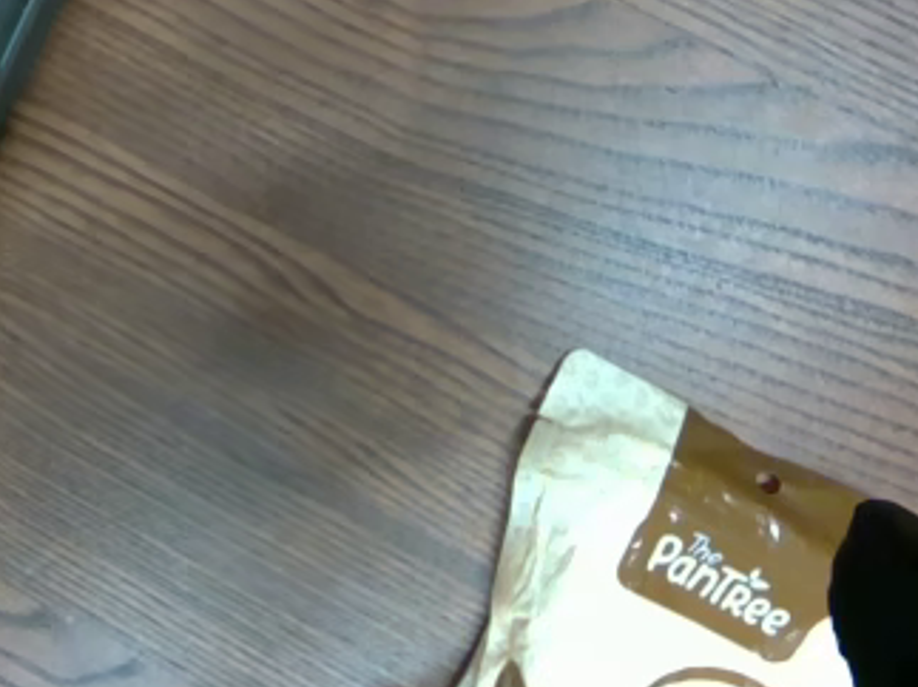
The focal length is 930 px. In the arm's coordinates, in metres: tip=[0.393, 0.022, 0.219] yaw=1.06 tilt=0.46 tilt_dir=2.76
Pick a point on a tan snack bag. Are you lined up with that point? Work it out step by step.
Tan snack bag: pixel (675, 532)
Where the gripper would land: (414, 321)
Error right in the picture ≈ 0.084 m
Error up in the picture ≈ -0.064 m
Picture right, in the arm's axes = (cos(yaw), sin(yaw)) = (cos(1.06), sin(1.06)) = (0.489, 0.872)
Picture up, in the arm's axes = (-sin(yaw), cos(yaw)) = (-0.872, 0.489)
Move = error right × picture right + error up × picture up = 0.084 × (0.489, 0.872) + (-0.064) × (-0.872, 0.489) = (0.097, 0.042) m
Target = tip + move = (0.393, 0.022) + (0.097, 0.042) = (0.490, 0.064) m
Distance to move = √(0.097² + 0.042²) = 0.106 m
Lined up (within 0.02 m)? 0.106 ≥ 0.02, so no
